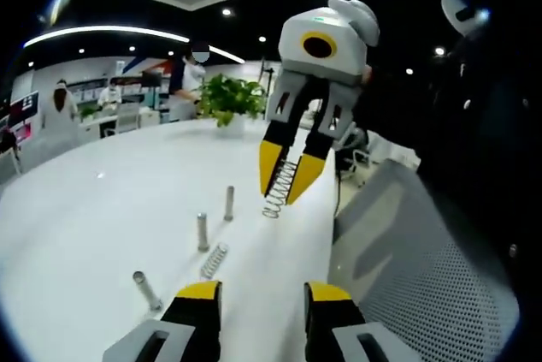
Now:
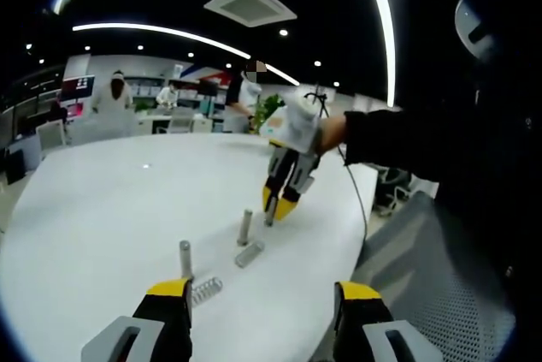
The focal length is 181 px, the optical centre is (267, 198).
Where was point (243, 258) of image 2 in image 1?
[209, 266]
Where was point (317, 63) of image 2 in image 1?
[262, 39]
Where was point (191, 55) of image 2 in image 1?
[132, 48]
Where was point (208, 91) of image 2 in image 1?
[151, 82]
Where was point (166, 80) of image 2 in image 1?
[108, 78]
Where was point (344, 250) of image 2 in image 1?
[315, 231]
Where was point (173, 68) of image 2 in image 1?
[115, 65]
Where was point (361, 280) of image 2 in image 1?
[340, 262]
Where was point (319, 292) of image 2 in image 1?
[299, 287]
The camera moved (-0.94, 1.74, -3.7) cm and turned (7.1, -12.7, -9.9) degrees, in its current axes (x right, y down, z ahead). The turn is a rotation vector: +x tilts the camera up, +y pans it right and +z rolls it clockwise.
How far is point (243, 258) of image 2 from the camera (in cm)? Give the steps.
Same point in image 1: (209, 266)
Lens distortion: too large to triangulate
Depth ~ 24.1 cm
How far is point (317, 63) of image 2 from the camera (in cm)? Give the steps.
Same point in image 1: (262, 39)
Lens distortion: too large to triangulate
Depth ~ 330.6 cm
